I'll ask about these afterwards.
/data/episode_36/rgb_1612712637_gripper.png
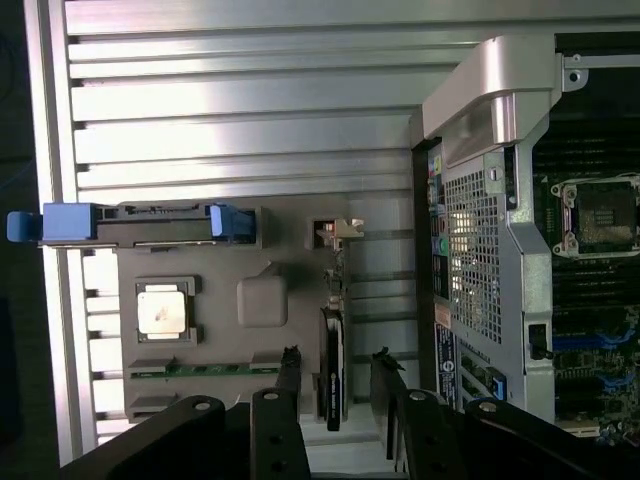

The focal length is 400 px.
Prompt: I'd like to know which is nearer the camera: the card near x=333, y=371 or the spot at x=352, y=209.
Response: The card near x=333, y=371.

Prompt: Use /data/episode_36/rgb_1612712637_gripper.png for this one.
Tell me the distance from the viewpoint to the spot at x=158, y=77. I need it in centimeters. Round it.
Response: 37 cm.

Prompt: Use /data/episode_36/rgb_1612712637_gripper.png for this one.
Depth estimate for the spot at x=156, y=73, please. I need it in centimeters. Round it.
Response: 37 cm.

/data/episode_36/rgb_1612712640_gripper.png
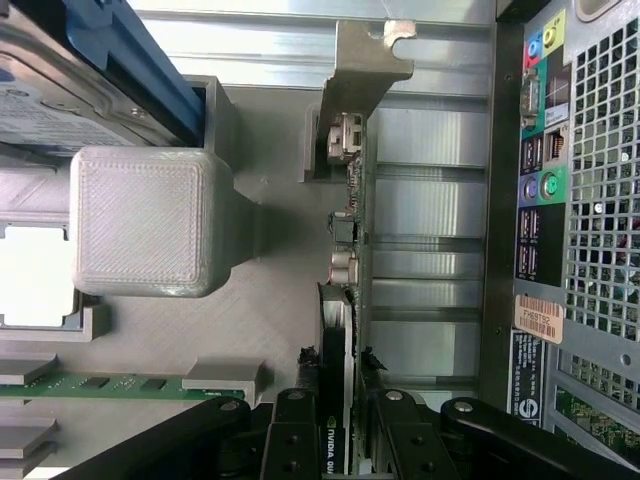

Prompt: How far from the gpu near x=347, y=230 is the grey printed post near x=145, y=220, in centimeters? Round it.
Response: 8 cm.

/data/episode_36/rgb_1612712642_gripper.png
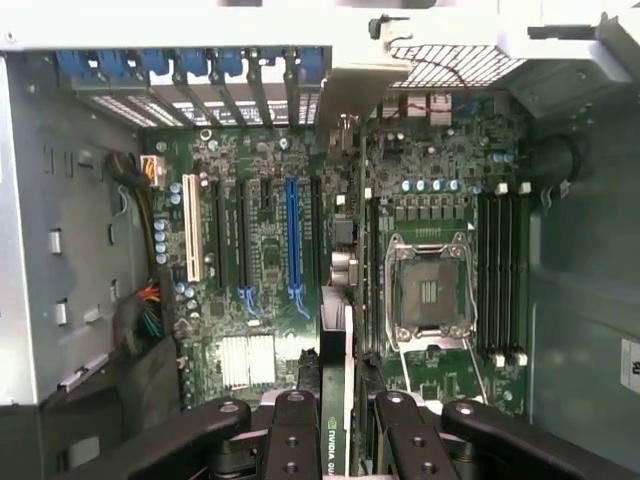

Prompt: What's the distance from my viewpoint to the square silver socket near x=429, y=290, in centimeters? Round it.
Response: 34 cm.

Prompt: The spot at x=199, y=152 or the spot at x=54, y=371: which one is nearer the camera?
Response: The spot at x=54, y=371.

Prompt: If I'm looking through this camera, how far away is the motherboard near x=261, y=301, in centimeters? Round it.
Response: 34 cm.

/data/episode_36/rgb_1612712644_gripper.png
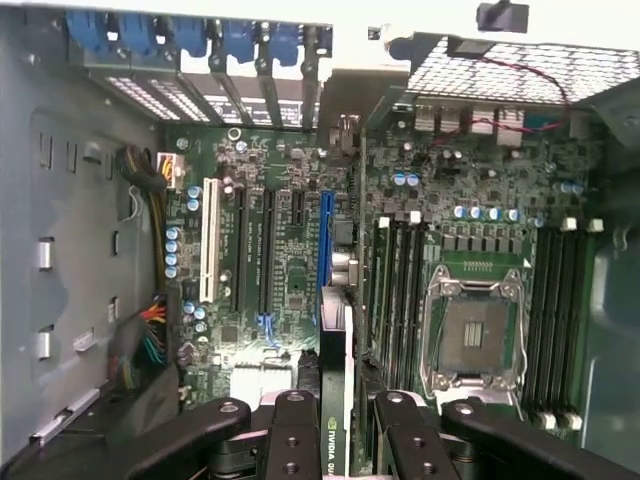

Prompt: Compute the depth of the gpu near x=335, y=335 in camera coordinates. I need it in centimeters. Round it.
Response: 13 cm.

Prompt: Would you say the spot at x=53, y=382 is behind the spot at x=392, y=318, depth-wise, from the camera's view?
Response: No.

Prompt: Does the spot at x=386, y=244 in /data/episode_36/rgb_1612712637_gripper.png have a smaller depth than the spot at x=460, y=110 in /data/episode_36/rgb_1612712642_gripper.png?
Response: No.

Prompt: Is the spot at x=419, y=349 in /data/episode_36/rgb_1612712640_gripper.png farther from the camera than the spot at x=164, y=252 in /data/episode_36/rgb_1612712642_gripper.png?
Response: No.

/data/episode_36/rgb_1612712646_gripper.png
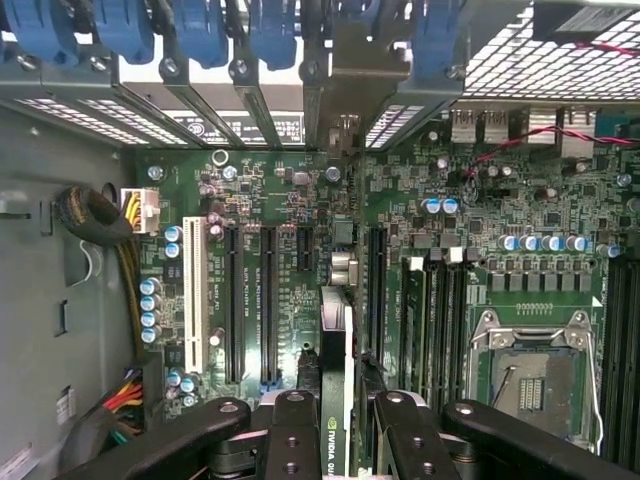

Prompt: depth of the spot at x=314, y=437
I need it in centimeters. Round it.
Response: 9 cm.

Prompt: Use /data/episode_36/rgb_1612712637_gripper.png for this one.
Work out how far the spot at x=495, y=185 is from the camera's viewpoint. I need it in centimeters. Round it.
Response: 23 cm.

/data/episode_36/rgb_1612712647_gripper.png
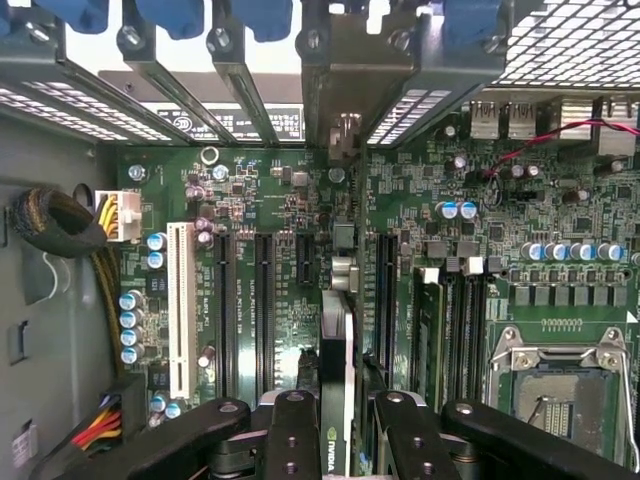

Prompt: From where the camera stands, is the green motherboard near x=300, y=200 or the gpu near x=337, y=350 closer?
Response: The gpu.

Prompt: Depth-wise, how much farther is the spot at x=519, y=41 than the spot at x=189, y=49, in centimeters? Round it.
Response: 3 cm.

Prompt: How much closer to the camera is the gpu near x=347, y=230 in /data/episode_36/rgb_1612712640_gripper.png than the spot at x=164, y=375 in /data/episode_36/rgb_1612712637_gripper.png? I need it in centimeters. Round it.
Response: 21 cm.

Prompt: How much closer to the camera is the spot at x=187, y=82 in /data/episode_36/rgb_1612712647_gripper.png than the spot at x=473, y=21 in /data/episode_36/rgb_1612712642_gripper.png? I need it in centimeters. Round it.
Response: 7 cm.

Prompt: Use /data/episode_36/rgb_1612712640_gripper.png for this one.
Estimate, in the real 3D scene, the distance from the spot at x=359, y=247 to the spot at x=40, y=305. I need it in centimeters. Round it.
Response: 17 cm.

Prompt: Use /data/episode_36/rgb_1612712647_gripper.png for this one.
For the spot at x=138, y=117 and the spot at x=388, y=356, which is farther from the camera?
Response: The spot at x=388, y=356.

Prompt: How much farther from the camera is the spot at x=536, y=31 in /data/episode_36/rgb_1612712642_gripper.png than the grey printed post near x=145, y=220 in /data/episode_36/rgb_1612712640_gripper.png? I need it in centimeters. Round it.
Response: 13 cm.

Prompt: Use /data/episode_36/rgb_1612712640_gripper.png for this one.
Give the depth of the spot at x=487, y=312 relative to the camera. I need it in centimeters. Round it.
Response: 21 cm.

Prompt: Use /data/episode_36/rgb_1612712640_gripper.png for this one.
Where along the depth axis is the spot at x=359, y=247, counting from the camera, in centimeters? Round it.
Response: 14 cm.

